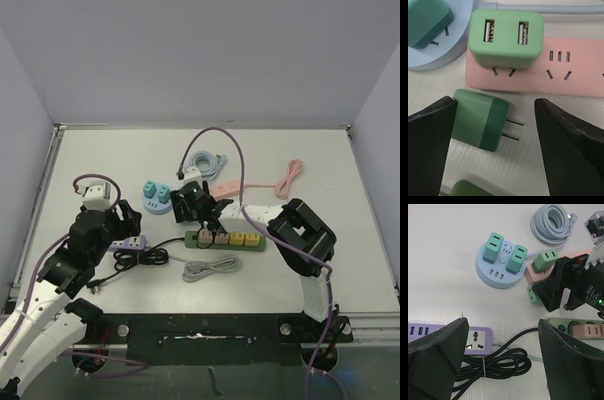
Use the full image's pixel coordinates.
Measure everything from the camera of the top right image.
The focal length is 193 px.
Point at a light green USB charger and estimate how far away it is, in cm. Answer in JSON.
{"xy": [506, 40], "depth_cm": 10.2}
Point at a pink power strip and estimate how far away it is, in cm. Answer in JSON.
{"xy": [587, 71], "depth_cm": 14.4}
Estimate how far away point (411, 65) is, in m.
0.151
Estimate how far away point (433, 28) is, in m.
0.139
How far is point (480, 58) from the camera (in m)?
0.116
